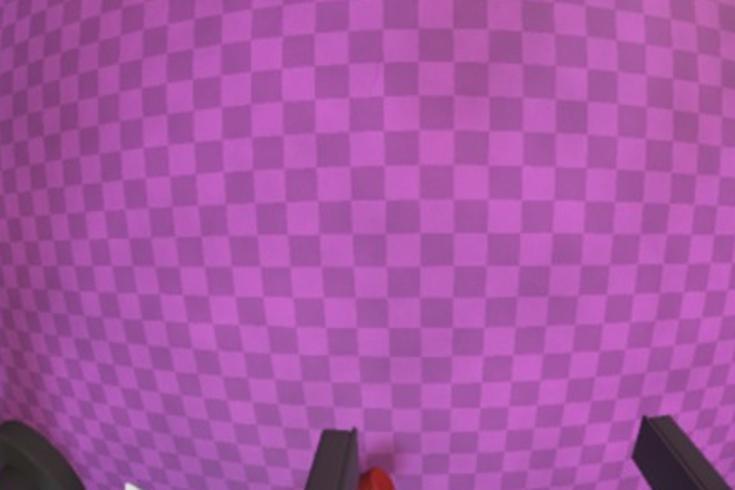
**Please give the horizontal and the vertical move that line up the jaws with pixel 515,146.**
Lining the jaws up with pixel 515,146 requires a translation of 0.013 m to the right and 0.078 m up.

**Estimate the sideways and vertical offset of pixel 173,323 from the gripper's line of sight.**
You point straight at pixel 173,323 after moving 0.131 m to the left and 0.006 m up.

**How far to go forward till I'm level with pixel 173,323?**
To be level with pixel 173,323, the gripper must still advance 0.071 m.

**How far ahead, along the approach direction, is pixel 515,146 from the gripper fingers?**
To be level with pixel 515,146, the gripper must still advance 0.067 m.

